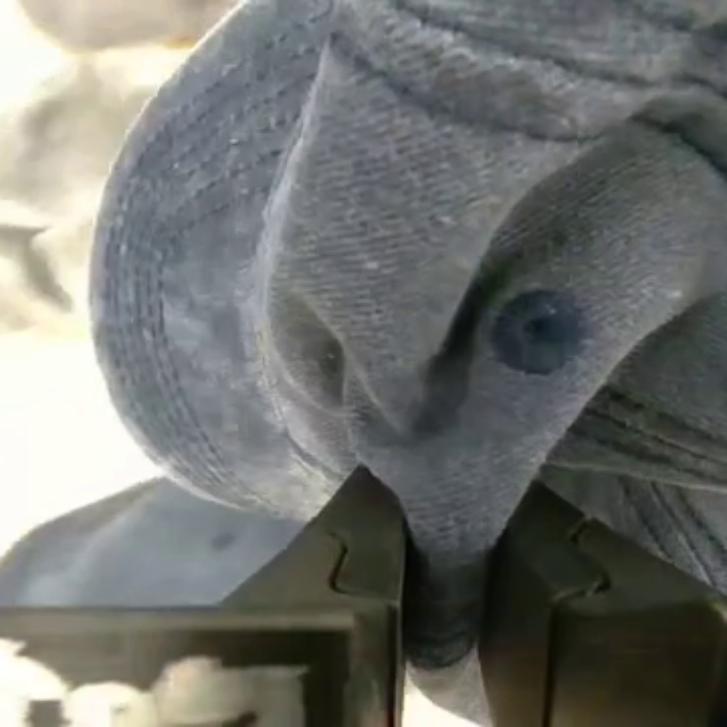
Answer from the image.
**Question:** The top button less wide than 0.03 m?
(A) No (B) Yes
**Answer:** B

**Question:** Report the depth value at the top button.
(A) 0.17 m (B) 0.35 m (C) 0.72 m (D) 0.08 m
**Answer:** D

